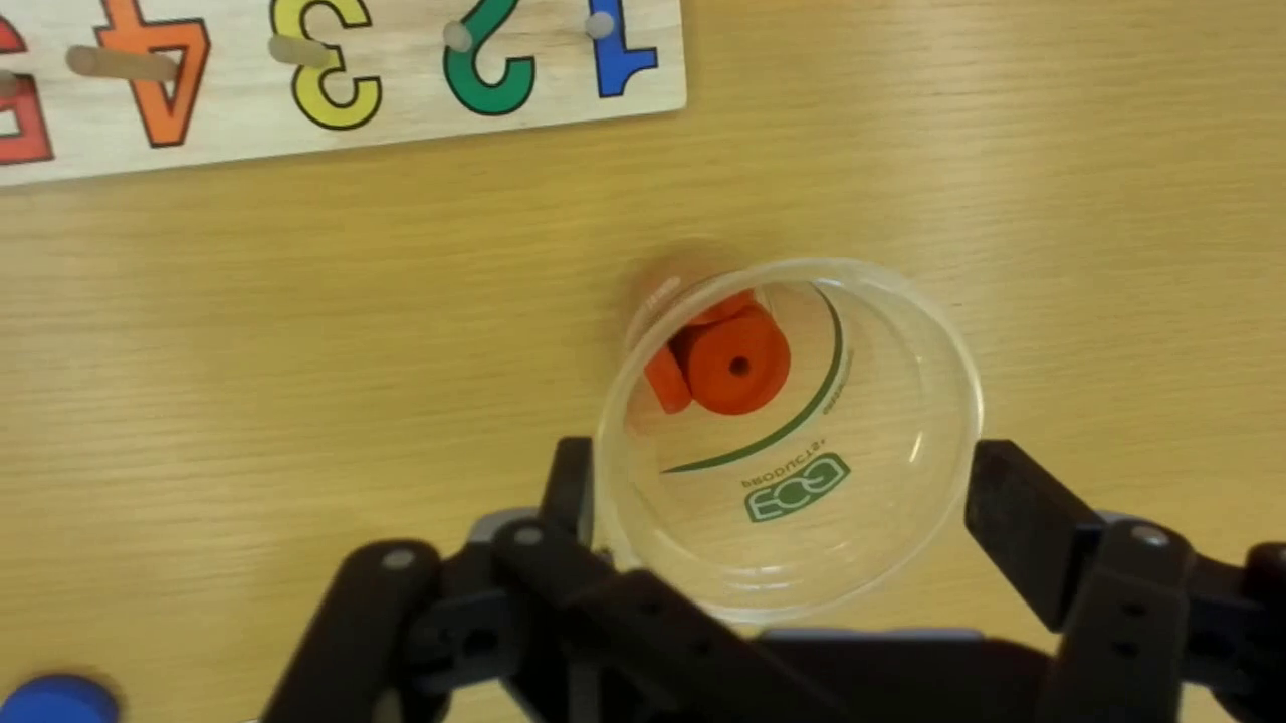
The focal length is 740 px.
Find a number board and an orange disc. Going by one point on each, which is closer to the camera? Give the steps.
Number board: pixel (399, 88), depth ≈ 22.0 cm
Orange disc: pixel (734, 352), depth ≈ 24.6 cm
Comparison: 22.0 < 24.6
Closer to the camera: number board
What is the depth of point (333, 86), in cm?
21.6
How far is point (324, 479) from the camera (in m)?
0.27
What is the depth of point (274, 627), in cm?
29.1
